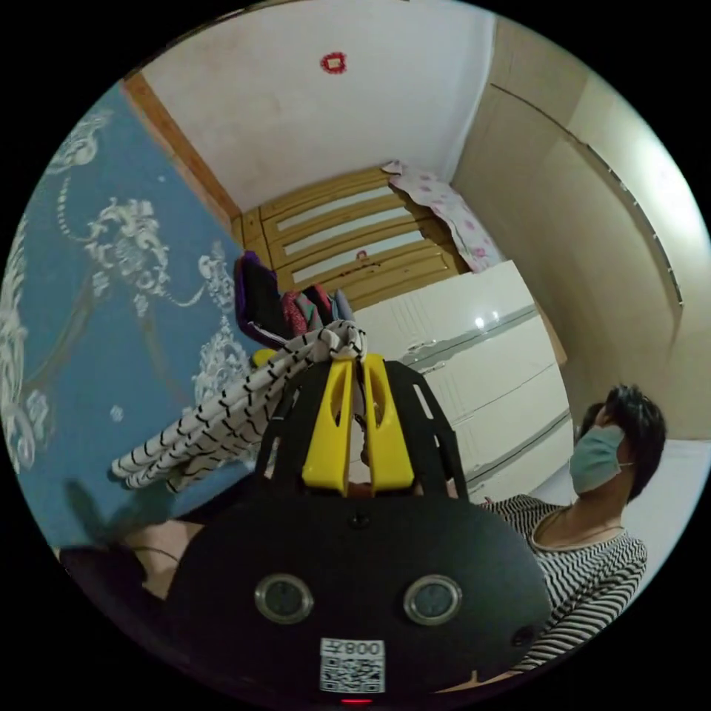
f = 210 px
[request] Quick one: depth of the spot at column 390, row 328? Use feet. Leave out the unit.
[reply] 6.7
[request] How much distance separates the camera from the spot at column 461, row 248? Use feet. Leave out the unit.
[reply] 6.6
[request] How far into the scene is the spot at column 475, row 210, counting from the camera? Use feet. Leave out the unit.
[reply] 7.1
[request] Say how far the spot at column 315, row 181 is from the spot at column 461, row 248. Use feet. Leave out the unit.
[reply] 7.6
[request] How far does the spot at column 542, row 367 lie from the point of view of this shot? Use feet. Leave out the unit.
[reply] 5.9
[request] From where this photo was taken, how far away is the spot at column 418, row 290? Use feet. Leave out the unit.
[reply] 6.8
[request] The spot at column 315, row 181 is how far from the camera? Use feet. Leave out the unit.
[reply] 7.8
